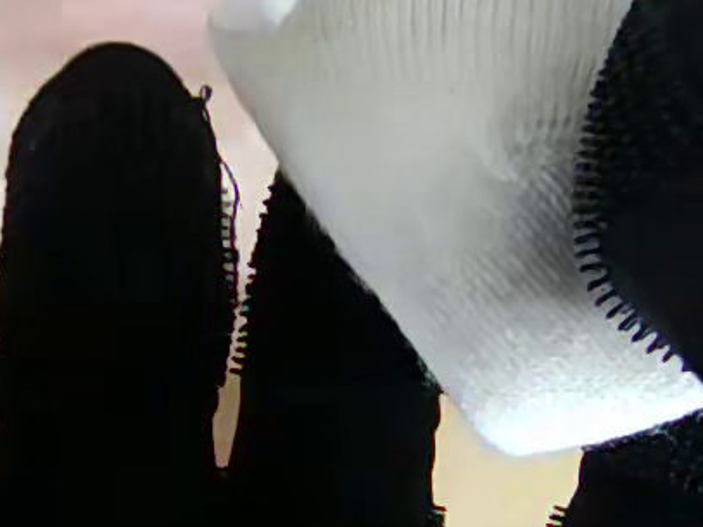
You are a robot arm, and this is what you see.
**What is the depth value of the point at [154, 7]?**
133 mm

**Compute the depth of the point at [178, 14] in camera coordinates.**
136 mm

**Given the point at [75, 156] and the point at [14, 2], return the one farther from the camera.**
The point at [14, 2]

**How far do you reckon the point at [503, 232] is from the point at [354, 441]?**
30 mm

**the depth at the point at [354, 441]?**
110 mm

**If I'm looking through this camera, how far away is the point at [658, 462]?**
111 mm

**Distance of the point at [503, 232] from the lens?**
99 mm

